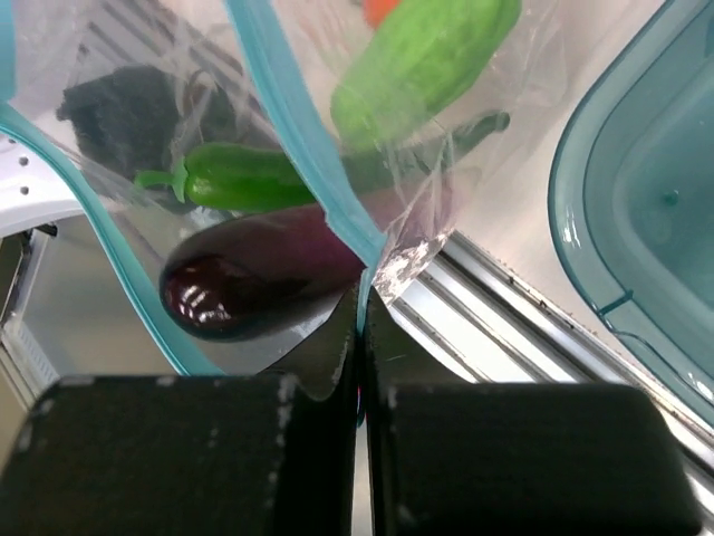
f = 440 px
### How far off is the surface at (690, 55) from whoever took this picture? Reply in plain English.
The estimated depth of the surface at (690, 55) from the camera is 214 millimeters.

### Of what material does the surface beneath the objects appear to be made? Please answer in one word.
Metal

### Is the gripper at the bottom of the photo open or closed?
It is closed.

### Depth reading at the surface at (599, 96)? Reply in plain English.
The scene depth at the surface at (599, 96) is 198 millimeters.

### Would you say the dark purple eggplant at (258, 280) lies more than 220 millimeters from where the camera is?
nope

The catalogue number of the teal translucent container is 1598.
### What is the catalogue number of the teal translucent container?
1598

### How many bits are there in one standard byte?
Eight bits

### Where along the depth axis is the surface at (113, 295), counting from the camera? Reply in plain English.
Judging by eye, the surface at (113, 295) is 519 millimeters from the camera.

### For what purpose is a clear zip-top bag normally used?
It is normally used to store food or other small items and keep them sealed.

